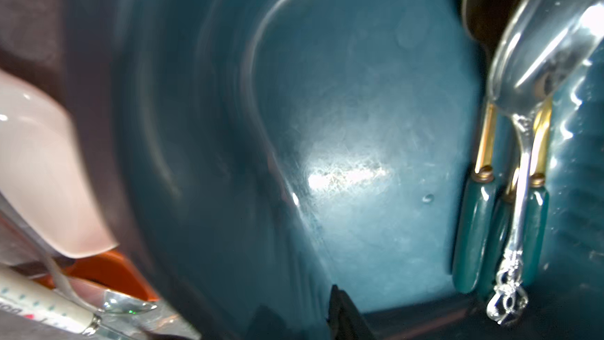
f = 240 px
(1) Gripper aimed at the silver spoon at x=520, y=197, within 50 mm? Answer yes or no.
Solution: No.
(2) How far does the hand have to reach forward to get level with the silver spoon at x=520, y=197, in mm?
Solution: 30 mm.
